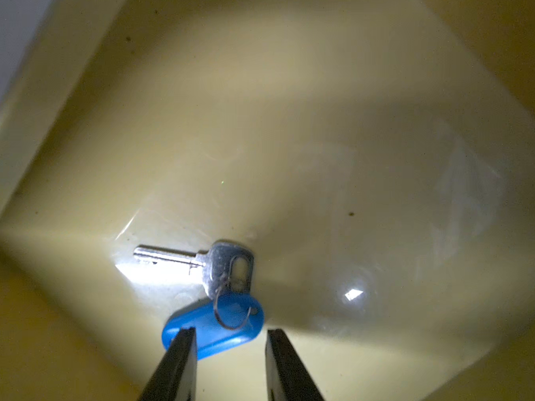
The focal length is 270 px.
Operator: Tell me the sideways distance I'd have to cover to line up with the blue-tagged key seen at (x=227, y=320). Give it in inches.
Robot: It's 0.2 inches left.
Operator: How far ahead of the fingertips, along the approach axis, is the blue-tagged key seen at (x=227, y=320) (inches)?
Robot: 0.5 inches along the approach axis.
